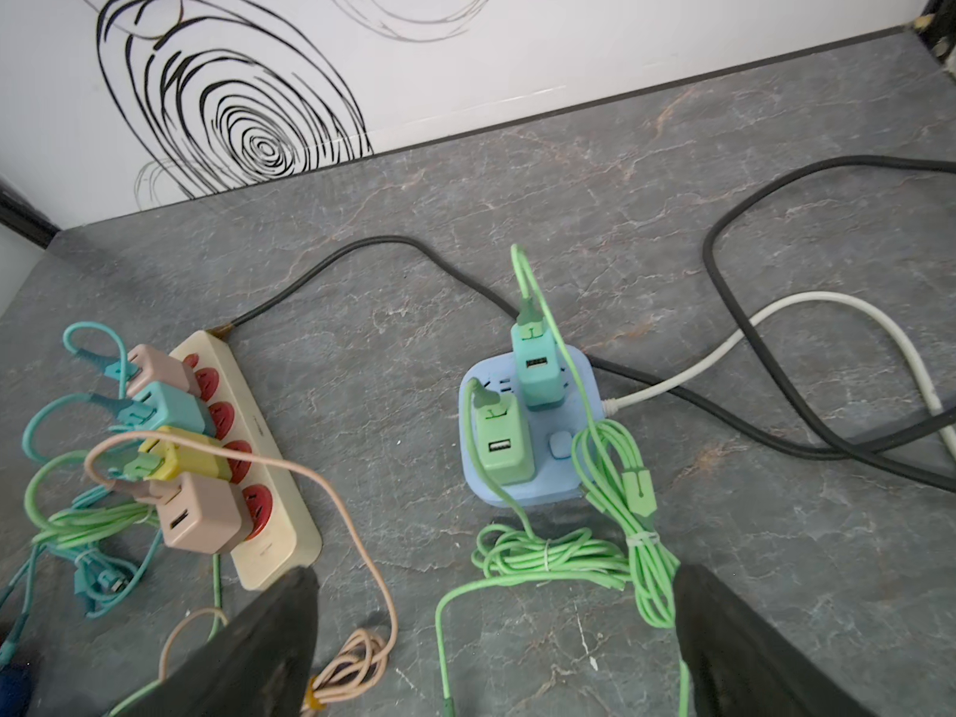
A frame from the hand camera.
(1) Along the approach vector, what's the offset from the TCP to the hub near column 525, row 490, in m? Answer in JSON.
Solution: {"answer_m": 0.126}
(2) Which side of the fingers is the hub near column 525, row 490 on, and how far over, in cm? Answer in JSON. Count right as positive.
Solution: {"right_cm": 1.7}
